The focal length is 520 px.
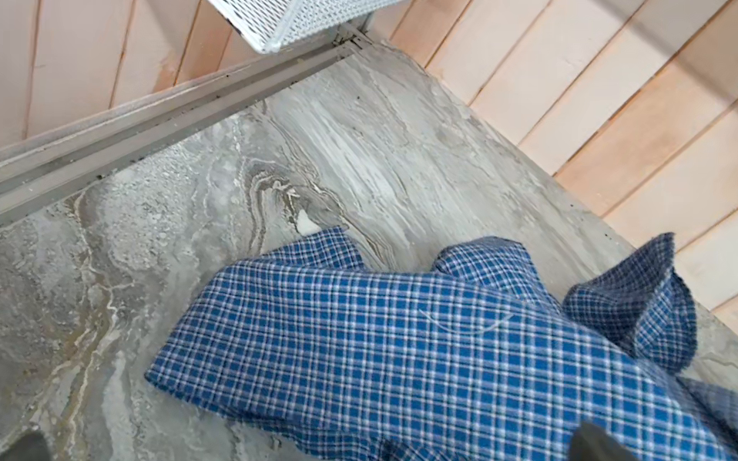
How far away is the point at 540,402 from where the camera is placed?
21.2 centimetres

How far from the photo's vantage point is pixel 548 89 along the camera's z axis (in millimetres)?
568

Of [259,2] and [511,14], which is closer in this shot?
[259,2]

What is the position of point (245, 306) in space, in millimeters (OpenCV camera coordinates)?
(-62, 34, 254)

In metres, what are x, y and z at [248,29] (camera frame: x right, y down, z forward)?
(-0.055, -0.085, 0.220)

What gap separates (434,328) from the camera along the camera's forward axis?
0.23m

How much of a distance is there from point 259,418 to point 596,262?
37.2cm

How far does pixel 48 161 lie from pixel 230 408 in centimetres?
20.0

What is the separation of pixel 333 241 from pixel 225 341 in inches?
3.92

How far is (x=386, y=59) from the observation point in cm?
55.4

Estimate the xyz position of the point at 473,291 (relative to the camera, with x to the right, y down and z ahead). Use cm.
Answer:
(4.1, 2.2, 22.7)

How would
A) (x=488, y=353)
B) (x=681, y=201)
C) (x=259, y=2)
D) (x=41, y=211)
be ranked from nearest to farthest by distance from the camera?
(x=488, y=353) < (x=259, y=2) < (x=41, y=211) < (x=681, y=201)

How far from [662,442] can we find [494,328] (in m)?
0.06

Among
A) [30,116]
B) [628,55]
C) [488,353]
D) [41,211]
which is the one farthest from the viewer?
[628,55]

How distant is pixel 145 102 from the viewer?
40.4 cm

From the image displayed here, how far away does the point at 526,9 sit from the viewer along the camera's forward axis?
0.54 metres

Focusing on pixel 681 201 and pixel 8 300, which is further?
pixel 681 201

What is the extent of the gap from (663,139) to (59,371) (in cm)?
55.1

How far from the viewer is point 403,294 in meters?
0.23

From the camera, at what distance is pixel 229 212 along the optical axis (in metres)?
0.33

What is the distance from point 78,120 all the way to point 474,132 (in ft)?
1.25

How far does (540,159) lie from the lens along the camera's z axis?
0.60m
